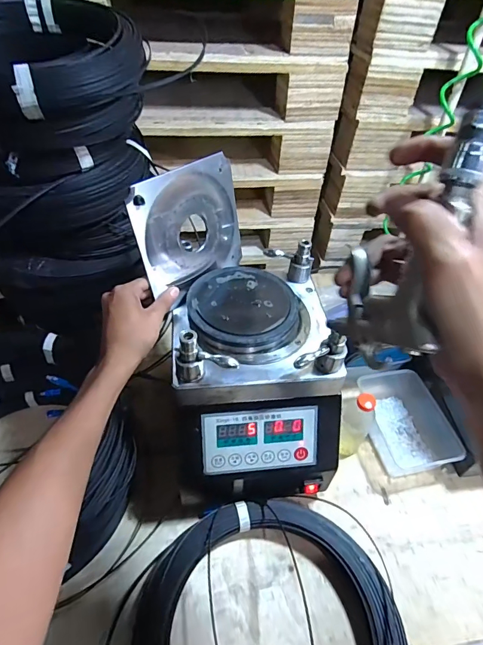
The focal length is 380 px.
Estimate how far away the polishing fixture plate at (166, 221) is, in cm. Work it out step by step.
Edges: (151, 178), (185, 291)
Physical size: about 16.0 cm
Apparent size = sqrt((185 - 151)^2 + (291 - 178)^2) = 118 px
Distance from the camera = focal length * physical size / apparent size = 380 * 16.0 / 118 = 51.5 cm
